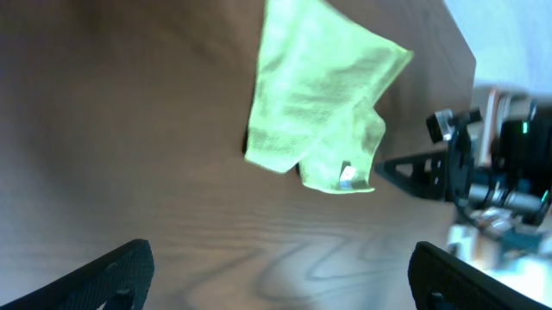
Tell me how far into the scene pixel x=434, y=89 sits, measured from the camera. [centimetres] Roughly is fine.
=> 65 centimetres
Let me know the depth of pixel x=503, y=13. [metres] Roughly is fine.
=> 0.69 metres
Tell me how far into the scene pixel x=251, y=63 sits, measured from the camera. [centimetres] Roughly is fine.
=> 28 centimetres
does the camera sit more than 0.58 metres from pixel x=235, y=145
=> no
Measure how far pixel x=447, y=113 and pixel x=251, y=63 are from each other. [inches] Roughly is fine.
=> 11 inches
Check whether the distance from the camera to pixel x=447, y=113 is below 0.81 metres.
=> yes
